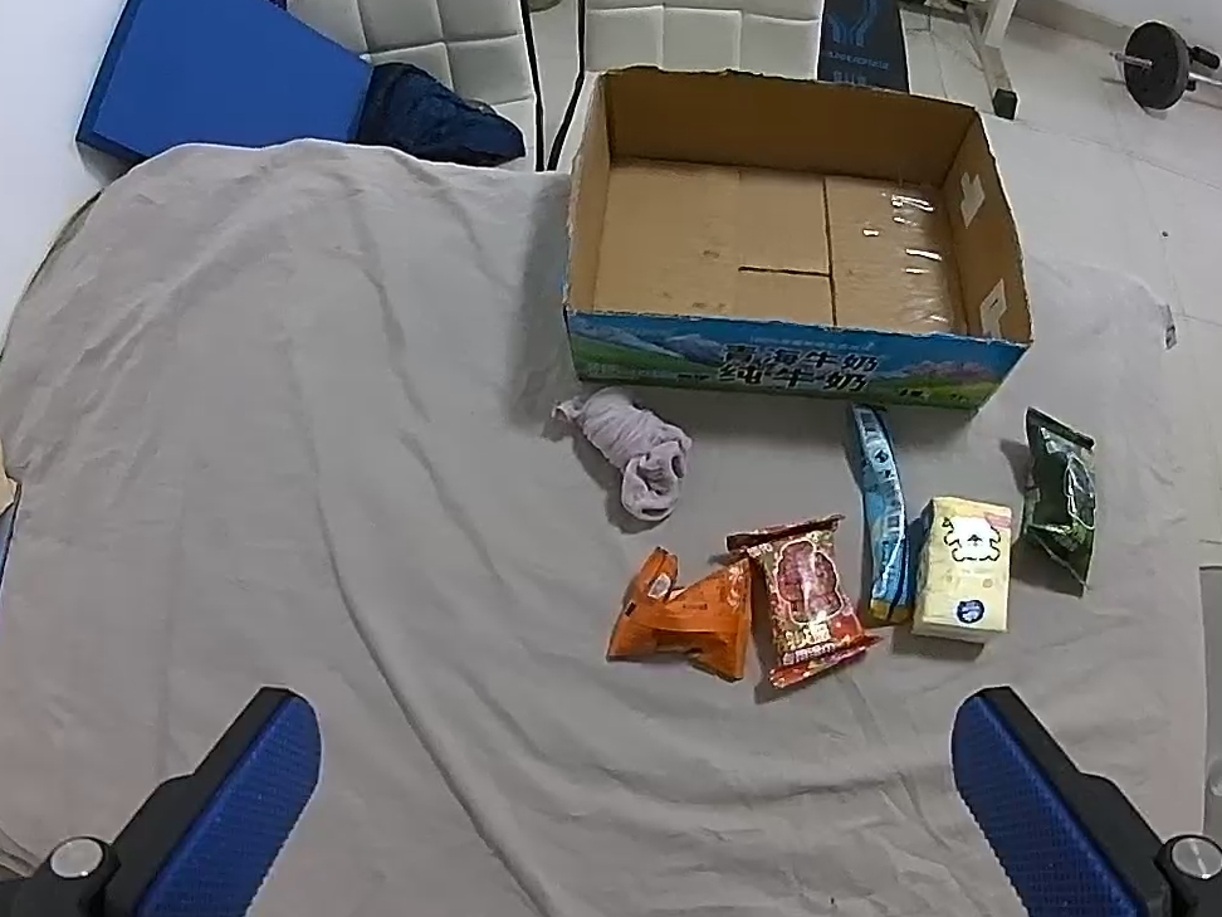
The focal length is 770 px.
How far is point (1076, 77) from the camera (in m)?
1.826
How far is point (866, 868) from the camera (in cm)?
43.2
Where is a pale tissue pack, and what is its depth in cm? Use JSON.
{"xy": [967, 574], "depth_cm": 49.2}
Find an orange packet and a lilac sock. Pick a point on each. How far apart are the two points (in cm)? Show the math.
Orange packet: at (678, 610), depth ≈ 47.0 cm
Lilac sock: at (634, 447), depth ≈ 53.5 cm
Offset across the image ≈ 10.6 cm
Depth offset = 53.5 - 47.0 = 6.5 cm
Distance = √(offset across the image² + depth offset²) = √(10.6² + 6.5²) = 12.4 cm
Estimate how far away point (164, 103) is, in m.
0.716
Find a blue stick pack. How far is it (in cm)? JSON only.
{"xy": [883, 512], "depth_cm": 53.3}
